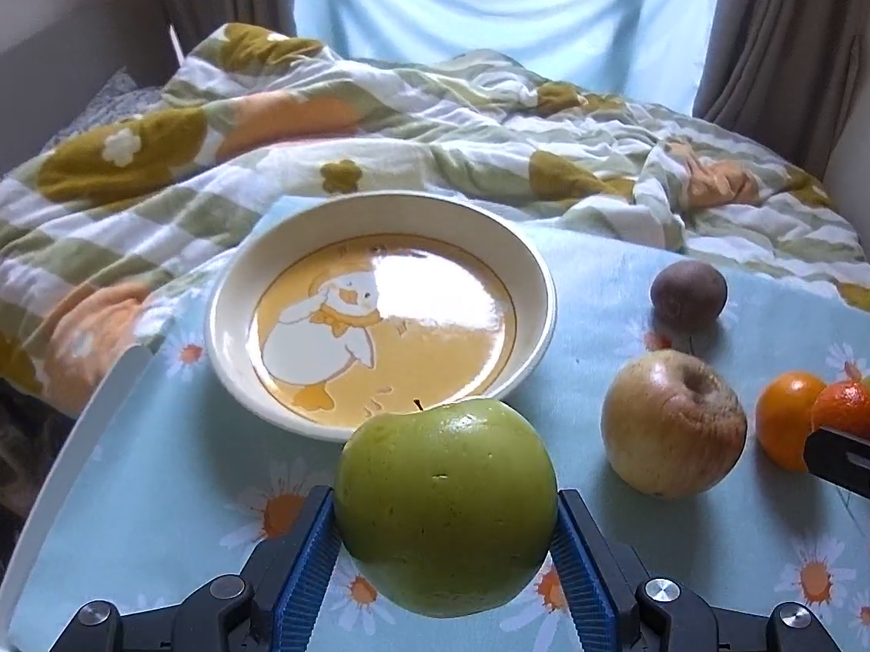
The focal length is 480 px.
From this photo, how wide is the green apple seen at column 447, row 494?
Roughly 5 centimetres.

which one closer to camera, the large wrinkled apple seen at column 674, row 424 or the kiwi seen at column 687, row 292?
The large wrinkled apple.

